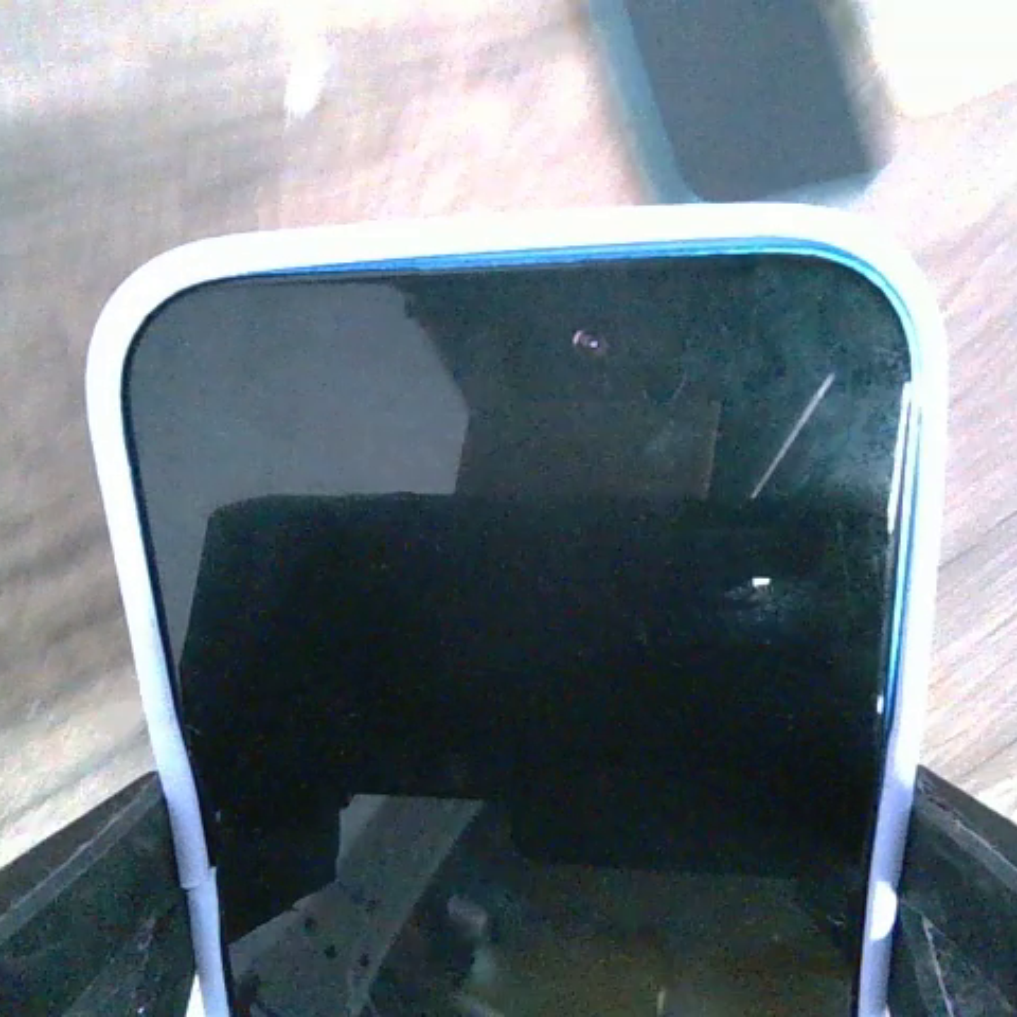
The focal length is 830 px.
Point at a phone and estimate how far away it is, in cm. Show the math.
Pixel: (528, 528)
Endpoints: (126, 610), (931, 610)
Size in the image = 931 - 126 = 805 px
Real size: about 7.5 cm
Depth = focal length * real size / size in the image = 830 * 7.5 / 805 = 7.7 cm
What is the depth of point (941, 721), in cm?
22.4
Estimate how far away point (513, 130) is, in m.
0.194
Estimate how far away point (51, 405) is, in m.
0.156
